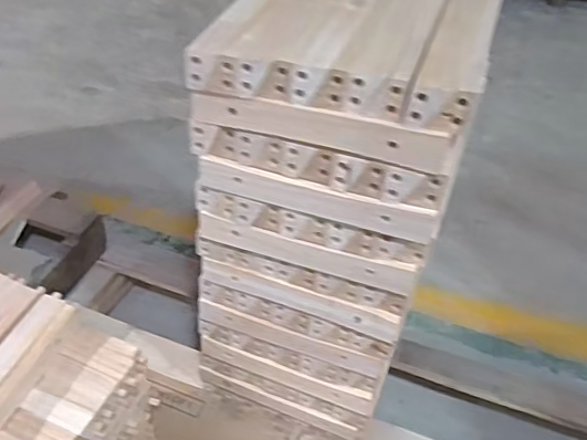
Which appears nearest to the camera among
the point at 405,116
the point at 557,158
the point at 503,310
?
the point at 405,116

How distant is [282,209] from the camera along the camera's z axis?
687mm

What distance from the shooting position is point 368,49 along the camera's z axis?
1.992 ft

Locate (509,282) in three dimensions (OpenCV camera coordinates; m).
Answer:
(0.463, 0.143, 1.452)

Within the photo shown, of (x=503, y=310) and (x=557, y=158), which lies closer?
(x=503, y=310)

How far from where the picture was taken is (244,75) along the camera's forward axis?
0.60 meters

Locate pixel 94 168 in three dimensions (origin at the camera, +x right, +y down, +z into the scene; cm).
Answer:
(-56.5, -14.6, 169.5)

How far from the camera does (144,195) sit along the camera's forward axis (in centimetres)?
170.0

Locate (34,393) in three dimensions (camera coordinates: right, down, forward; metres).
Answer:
(-0.314, 0.209, 0.694)

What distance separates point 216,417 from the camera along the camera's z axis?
941 millimetres

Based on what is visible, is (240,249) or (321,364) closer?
(240,249)

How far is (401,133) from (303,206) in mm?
137

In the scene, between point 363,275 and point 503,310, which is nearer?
point 363,275

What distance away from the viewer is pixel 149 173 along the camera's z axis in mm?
1784

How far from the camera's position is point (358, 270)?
70.2 cm

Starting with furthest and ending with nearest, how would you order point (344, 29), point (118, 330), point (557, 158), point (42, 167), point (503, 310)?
point (557, 158), point (42, 167), point (503, 310), point (118, 330), point (344, 29)

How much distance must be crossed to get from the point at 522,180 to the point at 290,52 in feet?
4.24

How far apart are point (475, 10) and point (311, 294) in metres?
0.35

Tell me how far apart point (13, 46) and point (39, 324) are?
1.86m

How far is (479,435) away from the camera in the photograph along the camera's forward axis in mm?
1074

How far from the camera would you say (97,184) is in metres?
1.66

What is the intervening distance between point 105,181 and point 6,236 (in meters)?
0.47
